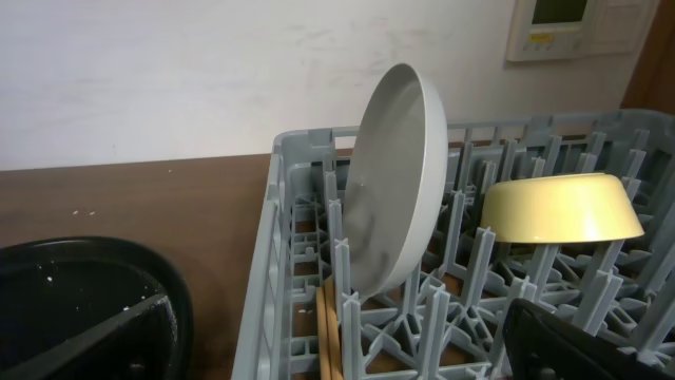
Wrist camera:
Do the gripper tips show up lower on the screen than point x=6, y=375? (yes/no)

No

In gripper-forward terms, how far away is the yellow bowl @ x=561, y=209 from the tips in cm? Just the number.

15.1

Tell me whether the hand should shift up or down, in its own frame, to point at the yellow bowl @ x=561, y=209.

down

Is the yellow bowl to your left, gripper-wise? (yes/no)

No

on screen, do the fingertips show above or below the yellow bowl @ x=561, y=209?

Below

